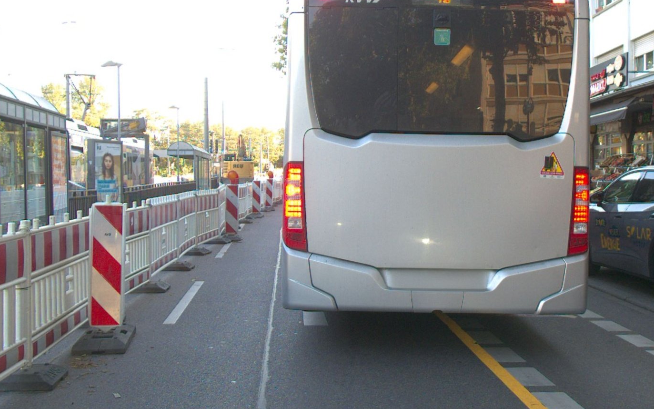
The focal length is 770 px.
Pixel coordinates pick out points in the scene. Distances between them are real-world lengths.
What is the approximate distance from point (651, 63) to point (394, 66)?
2232 centimetres

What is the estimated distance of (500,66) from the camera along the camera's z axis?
5.97m

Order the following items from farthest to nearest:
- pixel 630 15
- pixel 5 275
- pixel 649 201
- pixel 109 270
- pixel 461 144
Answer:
1. pixel 630 15
2. pixel 649 201
3. pixel 109 270
4. pixel 461 144
5. pixel 5 275

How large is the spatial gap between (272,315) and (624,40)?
71.6 ft

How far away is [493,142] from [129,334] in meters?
3.54

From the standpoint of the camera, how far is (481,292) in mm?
6084

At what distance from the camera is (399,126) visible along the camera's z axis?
19.8 feet

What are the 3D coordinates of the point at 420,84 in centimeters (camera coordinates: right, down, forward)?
(75, -91, 604)

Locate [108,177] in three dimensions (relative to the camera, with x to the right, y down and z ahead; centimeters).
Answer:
(-625, -75, 2240)

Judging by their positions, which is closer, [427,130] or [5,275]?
[5,275]

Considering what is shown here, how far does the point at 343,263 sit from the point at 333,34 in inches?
68.2

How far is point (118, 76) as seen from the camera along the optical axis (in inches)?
932

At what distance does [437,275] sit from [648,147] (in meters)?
20.7

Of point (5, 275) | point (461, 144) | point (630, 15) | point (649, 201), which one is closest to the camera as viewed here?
point (5, 275)

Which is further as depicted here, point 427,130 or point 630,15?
point 630,15

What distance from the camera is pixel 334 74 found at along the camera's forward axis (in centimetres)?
606

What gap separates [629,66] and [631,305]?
18754 millimetres

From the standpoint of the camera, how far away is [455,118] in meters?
6.02

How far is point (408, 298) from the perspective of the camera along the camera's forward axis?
6056 millimetres

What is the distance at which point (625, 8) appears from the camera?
2585 centimetres

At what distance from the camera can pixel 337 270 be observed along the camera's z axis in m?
6.08

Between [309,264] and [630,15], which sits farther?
[630,15]

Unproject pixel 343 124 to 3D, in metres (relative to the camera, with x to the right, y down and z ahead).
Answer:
(0.13, -0.60, 6.08)
